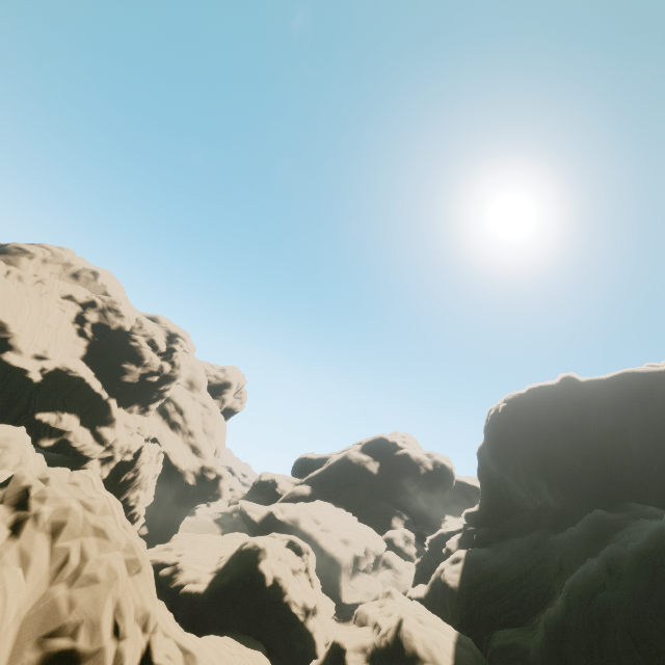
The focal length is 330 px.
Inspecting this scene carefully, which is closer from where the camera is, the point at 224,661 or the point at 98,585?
the point at 98,585

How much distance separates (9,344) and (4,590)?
42.3m

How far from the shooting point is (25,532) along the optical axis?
12172 millimetres

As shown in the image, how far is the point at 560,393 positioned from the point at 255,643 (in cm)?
5091

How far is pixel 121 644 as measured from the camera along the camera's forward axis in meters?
11.4

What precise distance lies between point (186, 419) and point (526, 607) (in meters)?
71.1

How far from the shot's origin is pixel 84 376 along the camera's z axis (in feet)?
156

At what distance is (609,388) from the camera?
4441 cm

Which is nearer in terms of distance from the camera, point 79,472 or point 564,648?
point 79,472

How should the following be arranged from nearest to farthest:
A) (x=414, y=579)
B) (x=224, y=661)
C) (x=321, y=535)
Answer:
(x=224, y=661)
(x=414, y=579)
(x=321, y=535)

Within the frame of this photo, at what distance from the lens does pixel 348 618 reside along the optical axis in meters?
62.3

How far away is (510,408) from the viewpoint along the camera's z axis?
52594 mm

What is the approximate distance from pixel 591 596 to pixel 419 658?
15.0 meters

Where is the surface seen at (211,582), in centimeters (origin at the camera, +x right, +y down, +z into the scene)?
(-1440, 2973, 3956)

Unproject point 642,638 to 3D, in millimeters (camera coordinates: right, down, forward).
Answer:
(19851, 19585, 21281)

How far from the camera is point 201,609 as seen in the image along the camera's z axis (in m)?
37.6

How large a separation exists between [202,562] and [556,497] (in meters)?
47.3

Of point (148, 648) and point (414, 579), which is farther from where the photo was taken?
point (414, 579)

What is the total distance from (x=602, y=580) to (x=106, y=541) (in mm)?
35131

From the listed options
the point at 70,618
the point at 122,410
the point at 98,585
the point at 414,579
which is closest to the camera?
the point at 70,618

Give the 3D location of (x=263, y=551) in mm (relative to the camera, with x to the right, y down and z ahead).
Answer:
(-8637, 27340, 41562)

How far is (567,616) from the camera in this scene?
26.6 metres

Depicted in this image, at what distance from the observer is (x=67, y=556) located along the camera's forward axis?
39.9 feet
